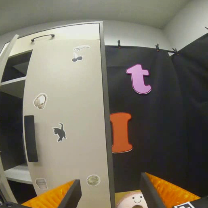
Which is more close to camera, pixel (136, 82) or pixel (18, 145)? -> Pixel (18, 145).
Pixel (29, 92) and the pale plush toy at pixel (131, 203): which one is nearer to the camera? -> Pixel (29, 92).
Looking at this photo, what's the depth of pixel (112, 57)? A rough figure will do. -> 40 in.
